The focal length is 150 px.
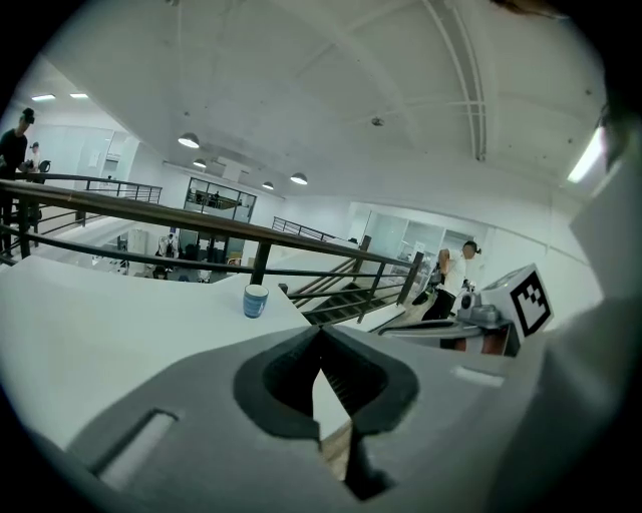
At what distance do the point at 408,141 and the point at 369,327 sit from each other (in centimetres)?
418.6

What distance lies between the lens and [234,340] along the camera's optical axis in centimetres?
36.6

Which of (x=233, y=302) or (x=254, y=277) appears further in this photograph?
(x=254, y=277)

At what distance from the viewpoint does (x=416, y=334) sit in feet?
0.43

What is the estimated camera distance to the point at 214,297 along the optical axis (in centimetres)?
50.4

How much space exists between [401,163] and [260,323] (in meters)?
4.78

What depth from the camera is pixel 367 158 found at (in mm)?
3921

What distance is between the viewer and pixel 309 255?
332.1 centimetres

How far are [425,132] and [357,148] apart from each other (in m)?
1.84

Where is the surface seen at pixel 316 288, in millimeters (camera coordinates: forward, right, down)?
(3513, -123, 782)

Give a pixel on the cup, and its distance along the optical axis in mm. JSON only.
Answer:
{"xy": [257, 300], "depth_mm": 457}

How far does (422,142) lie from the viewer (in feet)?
8.93

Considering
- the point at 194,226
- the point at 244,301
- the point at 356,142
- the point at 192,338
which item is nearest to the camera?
the point at 192,338

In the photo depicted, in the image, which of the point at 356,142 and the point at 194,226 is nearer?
the point at 194,226

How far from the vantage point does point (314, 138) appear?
145.96 inches

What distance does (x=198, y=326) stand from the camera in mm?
347

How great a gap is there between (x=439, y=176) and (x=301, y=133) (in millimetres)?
3959

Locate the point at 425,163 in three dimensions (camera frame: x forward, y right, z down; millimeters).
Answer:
(3171, 2746, -2415)
